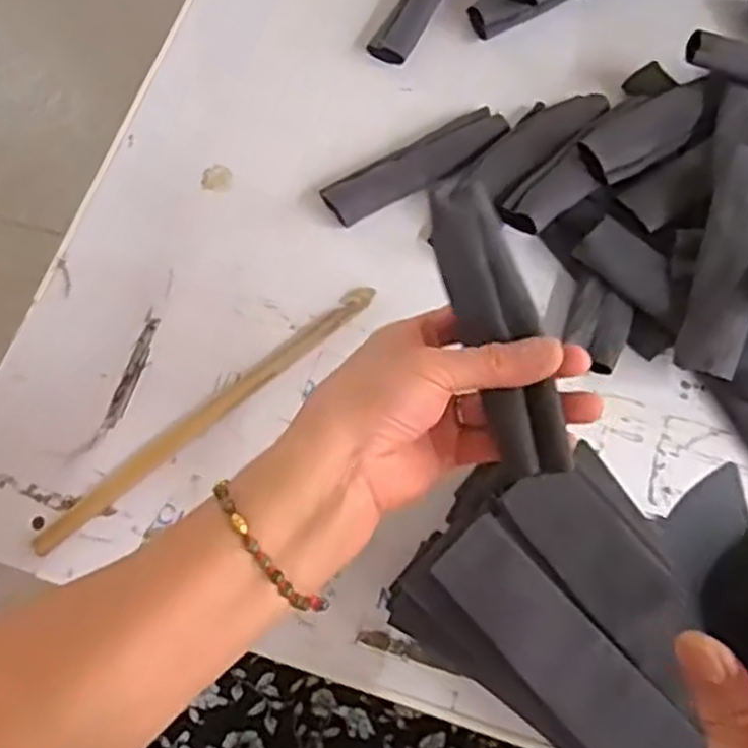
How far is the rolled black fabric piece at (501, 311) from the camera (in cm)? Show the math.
Edges: (453, 183), (547, 473)
Real size ≈ 14.5 cm
Size in pixels = √((547 − 453)² + (473 − 183)²) = 305 px
Focal length ≈ 800 px
Distance = focal length × real size / size in pixels = 800 × 14.5 / 305 = 38.0 cm
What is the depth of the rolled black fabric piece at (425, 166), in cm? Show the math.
Edges: (331, 212), (505, 120)
Real size ≈ 14.7 cm
Size in pixels = √((505 − 331)² + (212 − 120)²) = 197 px
Distance = focal length × real size / size in pixels = 800 × 14.7 / 197 = 59.7 cm
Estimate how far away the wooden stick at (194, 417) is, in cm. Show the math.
Edges: (34, 548), (369, 287)
Real size ≈ 27.8 cm
Size in pixels = √((369 − 34)² + (548 − 287)²) = 425 px
Distance = focal length × real size / size in pixels = 800 × 27.8 / 425 = 52.3 cm
